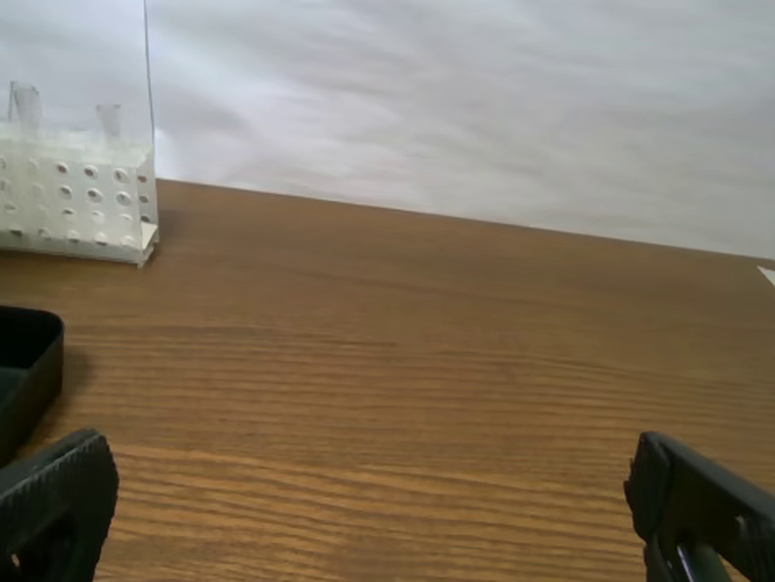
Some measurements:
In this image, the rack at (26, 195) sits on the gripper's left.
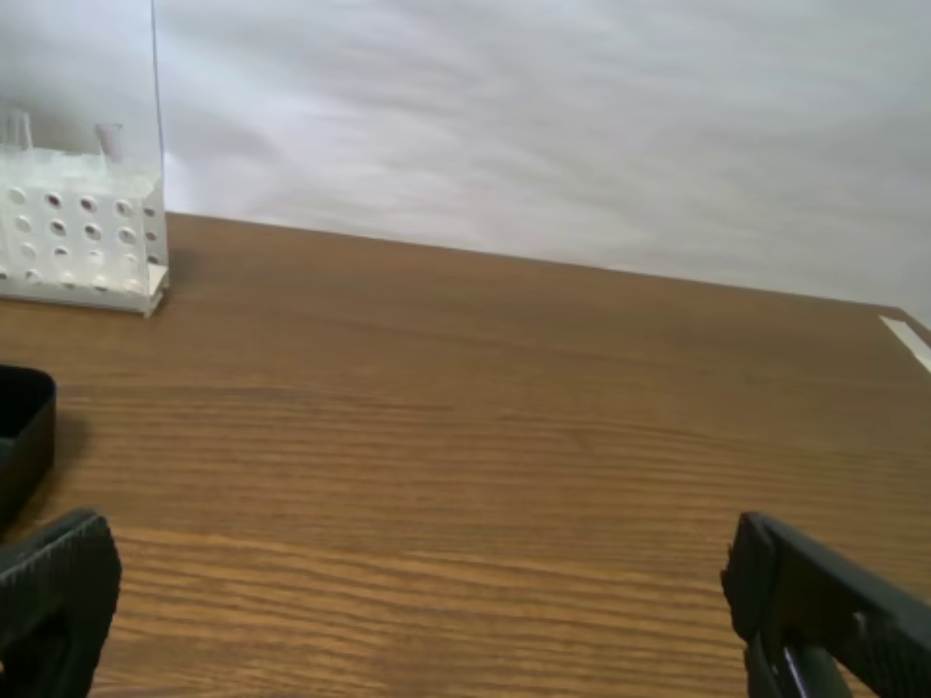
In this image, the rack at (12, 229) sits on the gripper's left.
